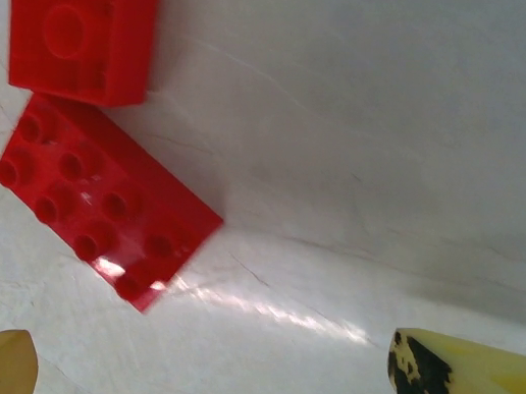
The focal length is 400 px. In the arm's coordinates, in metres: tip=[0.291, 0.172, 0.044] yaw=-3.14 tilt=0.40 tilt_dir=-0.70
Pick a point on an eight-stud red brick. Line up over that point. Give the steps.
Eight-stud red brick: at (108, 209)
Spot straight below the gripper: (244, 291)
Gap right in the image: about -0.033 m
Gap up in the image: about 0.029 m
Image right, in the arm's axes = (cos(yaw), sin(yaw)) = (cos(-3.14), sin(-3.14)) = (-1.000, -0.002)
Image up, in the arm's axes = (-sin(yaw), cos(yaw)) = (0.002, -1.000)
Move = gap right * image right + gap up * image up = -0.033 * (-1.000, -0.002) + 0.029 * (0.002, -1.000) = (0.033, -0.029) m
Goal = tip + move = (0.291, 0.172) + (0.033, -0.029) = (0.324, 0.143) m
Distance to move = sqrt(0.033^2 + (-0.029)^2) = 0.044 m
Lined up before moving (within 0.02 m)? 0.044 >= 0.02, so no
